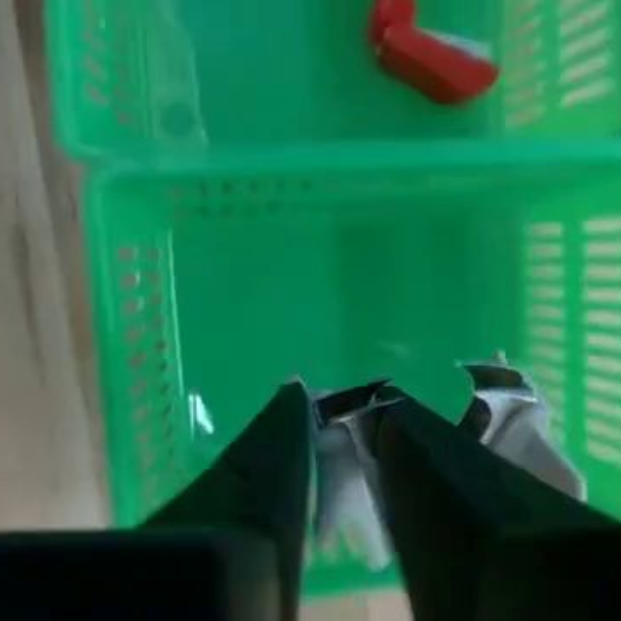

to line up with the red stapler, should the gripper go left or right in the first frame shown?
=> right
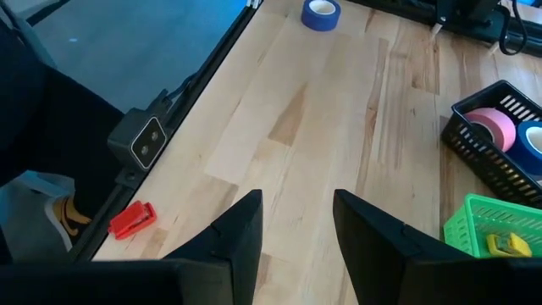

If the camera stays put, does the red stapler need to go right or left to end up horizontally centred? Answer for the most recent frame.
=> right
